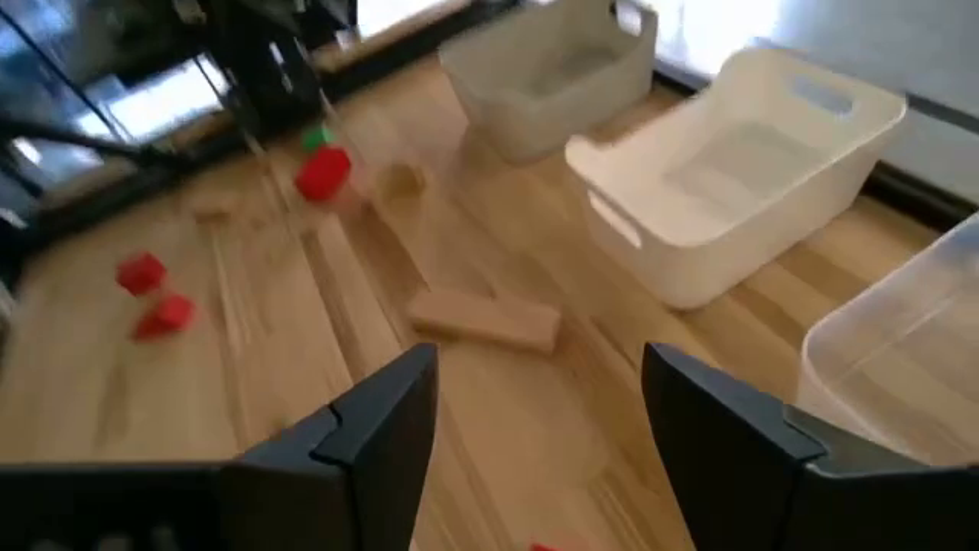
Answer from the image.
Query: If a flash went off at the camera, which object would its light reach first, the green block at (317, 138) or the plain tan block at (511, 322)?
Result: the plain tan block
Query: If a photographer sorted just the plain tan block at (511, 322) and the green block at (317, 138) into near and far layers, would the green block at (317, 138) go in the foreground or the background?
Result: the background
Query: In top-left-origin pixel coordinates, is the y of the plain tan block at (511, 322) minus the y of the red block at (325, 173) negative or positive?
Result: positive
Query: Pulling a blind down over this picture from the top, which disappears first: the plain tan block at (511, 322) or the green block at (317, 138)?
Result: the green block
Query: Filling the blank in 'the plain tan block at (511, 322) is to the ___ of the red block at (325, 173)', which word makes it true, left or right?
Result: right
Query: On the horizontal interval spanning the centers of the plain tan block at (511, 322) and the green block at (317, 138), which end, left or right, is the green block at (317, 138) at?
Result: left
